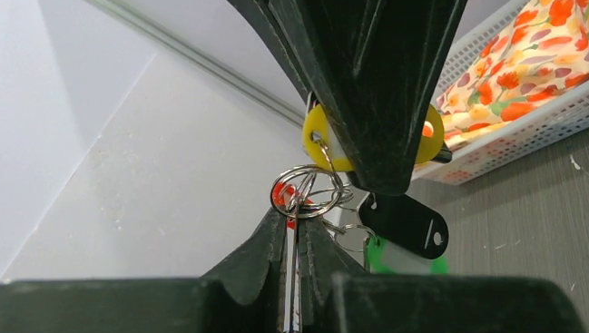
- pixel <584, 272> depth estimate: 0.441 m.
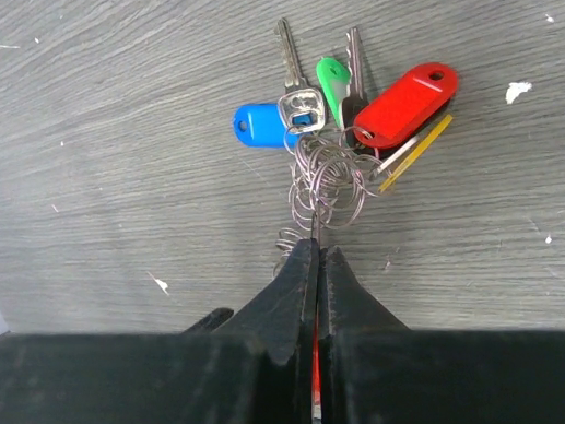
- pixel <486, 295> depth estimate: 0.212 m.
